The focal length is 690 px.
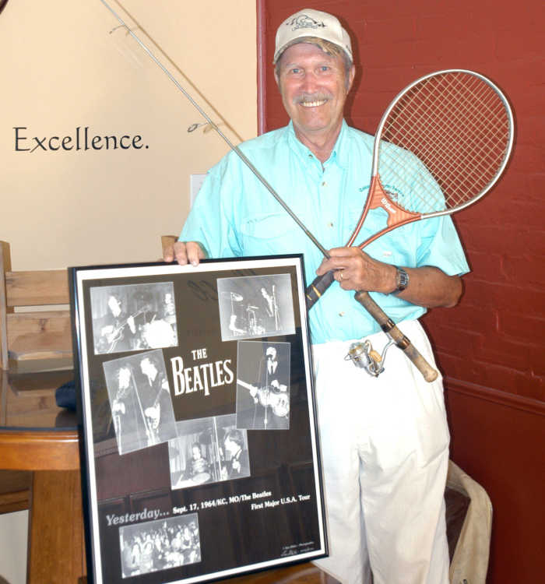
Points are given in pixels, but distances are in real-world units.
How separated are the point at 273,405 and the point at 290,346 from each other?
10 cm

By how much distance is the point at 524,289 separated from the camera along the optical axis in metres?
2.01

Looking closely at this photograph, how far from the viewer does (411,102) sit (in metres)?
2.06

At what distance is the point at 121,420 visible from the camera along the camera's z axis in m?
1.01

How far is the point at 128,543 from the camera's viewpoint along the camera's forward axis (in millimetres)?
1006

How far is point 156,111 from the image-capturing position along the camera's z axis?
2.62 meters

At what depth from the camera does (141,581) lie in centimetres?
101

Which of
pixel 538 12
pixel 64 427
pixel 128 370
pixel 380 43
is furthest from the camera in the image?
pixel 380 43

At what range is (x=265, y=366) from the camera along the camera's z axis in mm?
1127

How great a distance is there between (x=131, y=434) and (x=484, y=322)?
1.41 metres

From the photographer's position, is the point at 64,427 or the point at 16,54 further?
the point at 16,54

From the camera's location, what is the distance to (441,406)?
5.05 feet

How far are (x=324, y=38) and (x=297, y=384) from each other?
2.42 ft

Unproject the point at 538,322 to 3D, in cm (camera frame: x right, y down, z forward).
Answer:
(77, 9, 199)

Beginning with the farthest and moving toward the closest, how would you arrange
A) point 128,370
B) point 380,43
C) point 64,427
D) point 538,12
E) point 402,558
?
point 380,43, point 538,12, point 402,558, point 64,427, point 128,370

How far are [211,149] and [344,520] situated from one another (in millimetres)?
1687

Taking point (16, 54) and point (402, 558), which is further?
point (16, 54)

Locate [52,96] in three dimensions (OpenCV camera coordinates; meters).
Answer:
(-0.78, -0.70, 2.45)

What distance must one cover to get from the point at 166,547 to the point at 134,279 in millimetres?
403

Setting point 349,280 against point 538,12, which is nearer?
point 349,280

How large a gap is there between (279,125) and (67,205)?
0.87 m

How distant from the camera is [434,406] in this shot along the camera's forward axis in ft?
4.96

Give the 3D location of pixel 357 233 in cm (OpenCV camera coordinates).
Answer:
(17, -12, 139)
